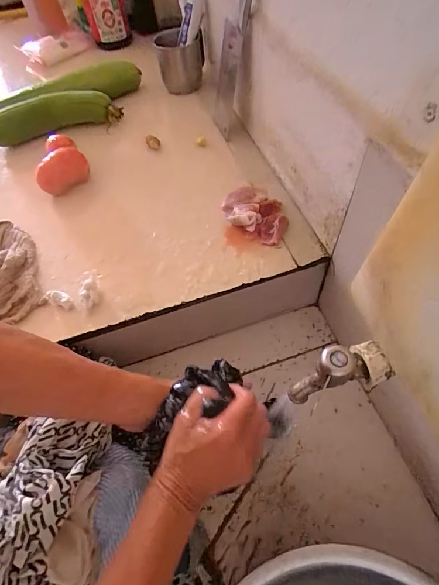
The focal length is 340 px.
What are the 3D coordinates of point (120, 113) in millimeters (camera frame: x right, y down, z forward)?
(-223, -404, 762)

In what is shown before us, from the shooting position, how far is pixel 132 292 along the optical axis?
1.662ft

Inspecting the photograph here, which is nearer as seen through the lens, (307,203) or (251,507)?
(251,507)

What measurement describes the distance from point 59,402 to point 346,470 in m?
0.396

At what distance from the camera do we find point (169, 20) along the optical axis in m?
0.895

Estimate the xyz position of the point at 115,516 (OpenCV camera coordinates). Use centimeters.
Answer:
(-11.8, 25.3, 38.2)

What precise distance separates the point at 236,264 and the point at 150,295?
137mm

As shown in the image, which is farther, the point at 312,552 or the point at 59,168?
the point at 59,168

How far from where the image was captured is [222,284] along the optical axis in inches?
19.52

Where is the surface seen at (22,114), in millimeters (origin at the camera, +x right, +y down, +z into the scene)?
(-450, -407, 772)

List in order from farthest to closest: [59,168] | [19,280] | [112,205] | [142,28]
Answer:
[142,28]
[112,205]
[59,168]
[19,280]

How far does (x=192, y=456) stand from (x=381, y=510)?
313 mm

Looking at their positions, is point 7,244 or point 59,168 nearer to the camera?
point 7,244

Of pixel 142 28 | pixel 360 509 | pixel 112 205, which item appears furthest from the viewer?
pixel 142 28

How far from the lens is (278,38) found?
0.595 meters

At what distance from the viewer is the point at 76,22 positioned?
42.91 inches

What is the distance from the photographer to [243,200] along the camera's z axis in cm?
55.1

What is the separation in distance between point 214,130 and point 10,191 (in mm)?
454

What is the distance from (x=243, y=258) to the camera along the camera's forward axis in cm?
52.3

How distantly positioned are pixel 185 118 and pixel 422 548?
0.865 m

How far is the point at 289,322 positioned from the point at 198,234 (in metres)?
0.224

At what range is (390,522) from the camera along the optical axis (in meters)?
0.438

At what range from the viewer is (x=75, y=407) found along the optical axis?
331 millimetres
